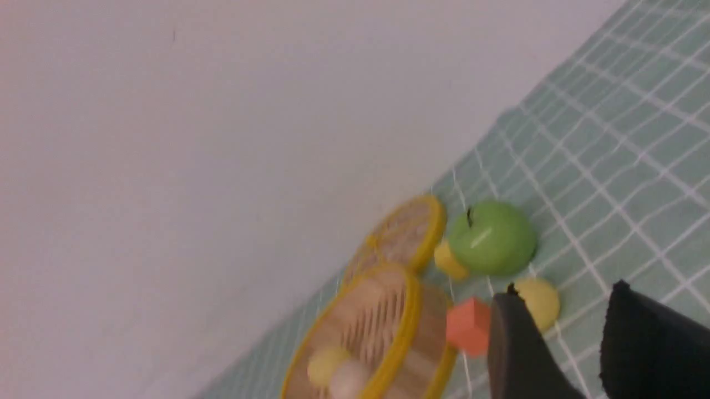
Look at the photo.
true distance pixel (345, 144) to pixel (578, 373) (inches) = 20.4
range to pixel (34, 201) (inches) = 32.3
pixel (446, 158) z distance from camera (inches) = 31.9
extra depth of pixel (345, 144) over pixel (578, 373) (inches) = 16.9
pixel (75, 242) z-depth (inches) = 33.8
